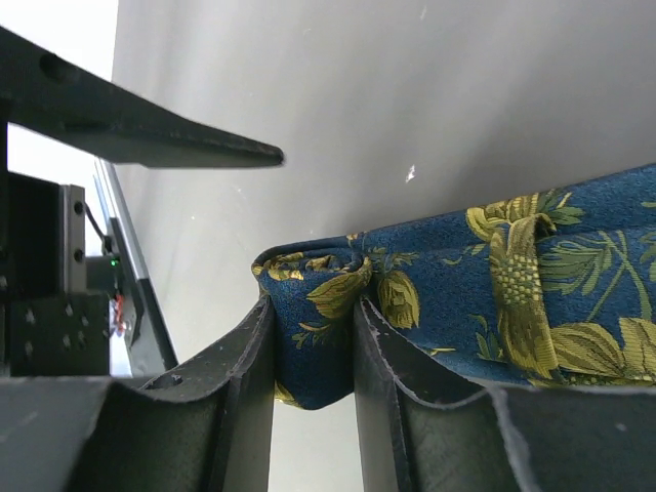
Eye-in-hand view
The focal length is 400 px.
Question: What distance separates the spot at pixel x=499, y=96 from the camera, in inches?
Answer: 5 in

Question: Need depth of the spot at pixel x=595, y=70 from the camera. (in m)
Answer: 0.10 m

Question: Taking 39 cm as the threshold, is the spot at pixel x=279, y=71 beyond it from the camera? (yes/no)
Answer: No

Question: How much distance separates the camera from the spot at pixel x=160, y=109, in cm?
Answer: 13 cm

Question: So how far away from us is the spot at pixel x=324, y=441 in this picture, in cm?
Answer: 20 cm

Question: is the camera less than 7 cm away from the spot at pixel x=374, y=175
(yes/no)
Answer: No

